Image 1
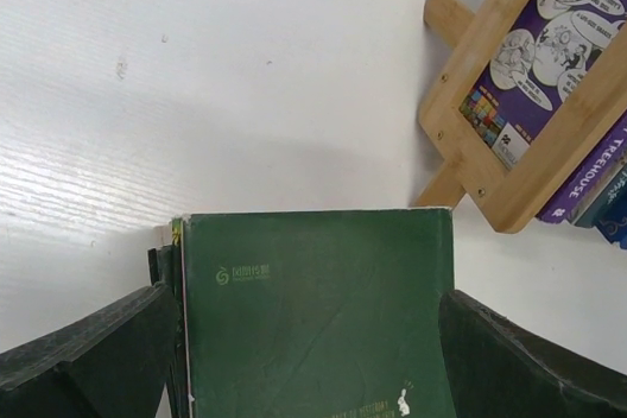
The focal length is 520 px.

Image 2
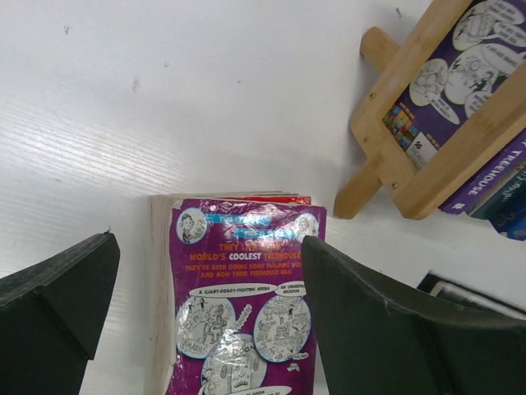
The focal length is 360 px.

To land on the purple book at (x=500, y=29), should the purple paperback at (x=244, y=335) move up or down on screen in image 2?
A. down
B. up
B. up
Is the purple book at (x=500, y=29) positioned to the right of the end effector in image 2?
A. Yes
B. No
A. Yes
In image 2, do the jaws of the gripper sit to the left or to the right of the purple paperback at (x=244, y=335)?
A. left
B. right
A. left
